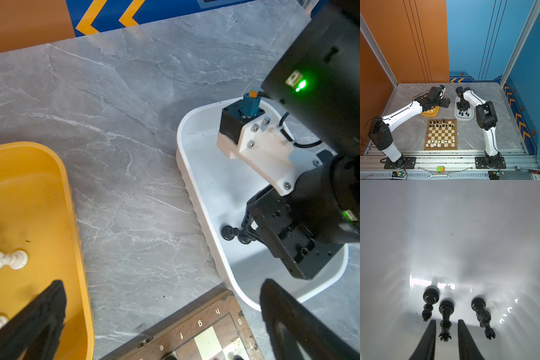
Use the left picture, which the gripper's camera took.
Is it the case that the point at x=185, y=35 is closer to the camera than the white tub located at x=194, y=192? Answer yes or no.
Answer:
no
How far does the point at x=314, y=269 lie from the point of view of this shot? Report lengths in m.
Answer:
~0.164m
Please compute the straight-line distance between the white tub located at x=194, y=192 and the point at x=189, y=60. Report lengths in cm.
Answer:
~26.6cm
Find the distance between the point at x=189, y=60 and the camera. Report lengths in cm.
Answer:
~39.0cm
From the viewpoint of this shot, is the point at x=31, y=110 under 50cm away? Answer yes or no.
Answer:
yes
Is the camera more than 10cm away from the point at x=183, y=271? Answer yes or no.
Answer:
yes
